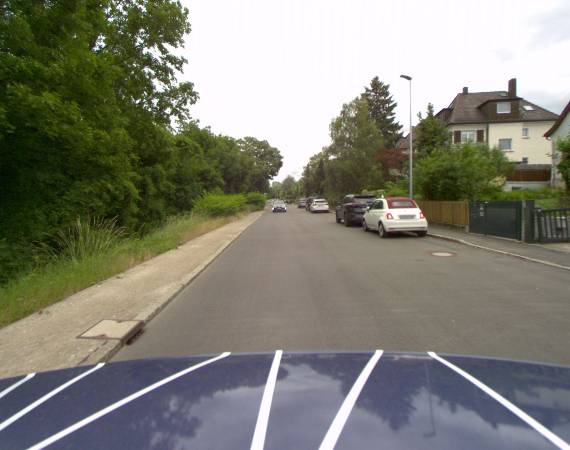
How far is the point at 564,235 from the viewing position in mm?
8466

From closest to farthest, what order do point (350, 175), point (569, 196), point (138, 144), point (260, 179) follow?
point (569, 196) < point (138, 144) < point (350, 175) < point (260, 179)

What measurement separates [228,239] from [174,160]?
13.5 m

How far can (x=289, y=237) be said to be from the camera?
1301 cm

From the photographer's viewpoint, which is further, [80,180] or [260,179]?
[260,179]

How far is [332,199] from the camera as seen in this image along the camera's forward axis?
37.8 meters

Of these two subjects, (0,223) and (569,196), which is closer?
(0,223)

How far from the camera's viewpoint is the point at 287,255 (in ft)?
29.6

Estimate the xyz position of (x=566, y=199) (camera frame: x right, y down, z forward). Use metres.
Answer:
(10.68, -0.99, 11.42)

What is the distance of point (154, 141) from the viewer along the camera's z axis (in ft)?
65.4

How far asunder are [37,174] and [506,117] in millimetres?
35378

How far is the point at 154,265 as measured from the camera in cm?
745

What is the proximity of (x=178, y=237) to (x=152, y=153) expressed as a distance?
15.0 m

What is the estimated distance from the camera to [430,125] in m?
18.7

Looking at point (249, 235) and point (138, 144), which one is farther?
point (138, 144)

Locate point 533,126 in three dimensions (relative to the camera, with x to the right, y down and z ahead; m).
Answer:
(23.34, -9.33, 27.70)

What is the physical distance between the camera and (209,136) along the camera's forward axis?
3453 cm

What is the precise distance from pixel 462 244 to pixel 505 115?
26371 millimetres

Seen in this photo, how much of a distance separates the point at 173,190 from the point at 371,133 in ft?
103

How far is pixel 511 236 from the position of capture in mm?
9137

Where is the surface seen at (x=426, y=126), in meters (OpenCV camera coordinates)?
(8.90, -6.25, 18.48)

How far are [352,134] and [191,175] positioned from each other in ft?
82.2

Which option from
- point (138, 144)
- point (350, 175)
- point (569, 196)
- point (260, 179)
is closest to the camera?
point (569, 196)
